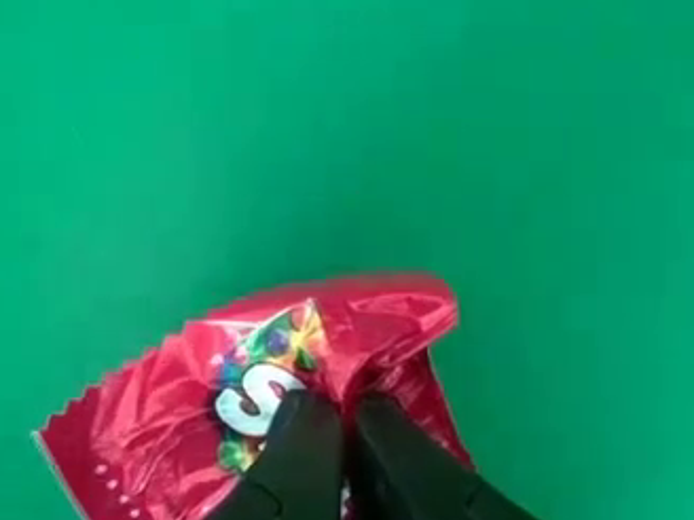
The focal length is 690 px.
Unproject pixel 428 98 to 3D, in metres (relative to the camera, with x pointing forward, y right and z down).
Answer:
(0.128, 0.014, -0.029)

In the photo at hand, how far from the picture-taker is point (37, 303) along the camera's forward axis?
4.39 inches

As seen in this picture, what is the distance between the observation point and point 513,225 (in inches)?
4.96

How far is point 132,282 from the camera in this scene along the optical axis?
11.4 centimetres

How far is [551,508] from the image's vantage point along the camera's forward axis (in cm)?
11.9

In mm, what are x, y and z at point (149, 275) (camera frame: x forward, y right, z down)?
(115, -34, 3)

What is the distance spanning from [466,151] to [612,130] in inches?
1.07

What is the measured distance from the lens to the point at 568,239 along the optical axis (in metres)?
0.127

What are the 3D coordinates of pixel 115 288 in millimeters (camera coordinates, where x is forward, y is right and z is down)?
(114, -40, 5)

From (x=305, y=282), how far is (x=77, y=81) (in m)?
0.054

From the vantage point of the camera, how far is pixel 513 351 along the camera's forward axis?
0.401ft

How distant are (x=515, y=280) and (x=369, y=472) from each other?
0.055m

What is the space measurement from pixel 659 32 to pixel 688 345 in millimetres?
58

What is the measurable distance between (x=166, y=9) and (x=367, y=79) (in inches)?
1.50

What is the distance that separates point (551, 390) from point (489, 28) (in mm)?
66

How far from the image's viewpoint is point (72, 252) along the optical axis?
0.373 ft

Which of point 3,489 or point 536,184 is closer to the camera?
point 3,489

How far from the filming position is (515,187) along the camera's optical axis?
127 millimetres

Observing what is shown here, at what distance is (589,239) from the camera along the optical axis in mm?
128

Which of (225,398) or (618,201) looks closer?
(225,398)
